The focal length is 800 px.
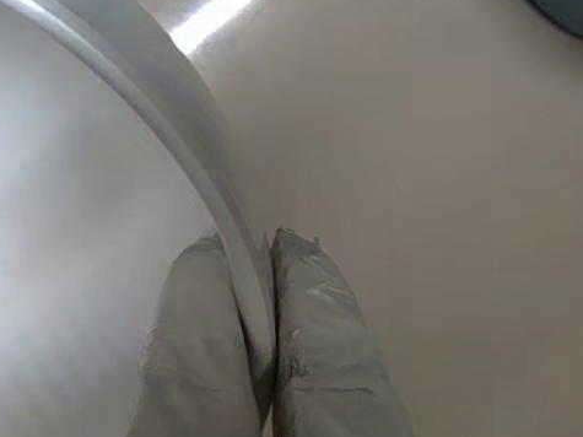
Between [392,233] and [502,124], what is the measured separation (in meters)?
0.061

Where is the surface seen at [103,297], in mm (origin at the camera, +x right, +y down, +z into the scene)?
(-43, 18, 178)

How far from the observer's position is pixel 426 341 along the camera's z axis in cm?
33.3

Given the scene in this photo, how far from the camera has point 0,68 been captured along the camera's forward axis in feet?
0.517

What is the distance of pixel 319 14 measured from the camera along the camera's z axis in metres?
0.318

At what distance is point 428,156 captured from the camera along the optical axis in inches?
12.98

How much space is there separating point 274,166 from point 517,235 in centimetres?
10.4

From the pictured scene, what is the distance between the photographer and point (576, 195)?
344 millimetres

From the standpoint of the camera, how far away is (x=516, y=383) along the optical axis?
0.342m

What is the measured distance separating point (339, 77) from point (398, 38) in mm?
27

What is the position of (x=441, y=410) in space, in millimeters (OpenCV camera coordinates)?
(61, 80, 336)

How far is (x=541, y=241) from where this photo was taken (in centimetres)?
34.2

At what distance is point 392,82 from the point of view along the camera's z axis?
0.325 meters

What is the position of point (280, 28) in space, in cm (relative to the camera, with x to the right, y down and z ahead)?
(-0.6, -7.2, 31.5)

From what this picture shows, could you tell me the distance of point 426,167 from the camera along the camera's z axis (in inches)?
12.98

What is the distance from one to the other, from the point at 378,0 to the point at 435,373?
15.0cm
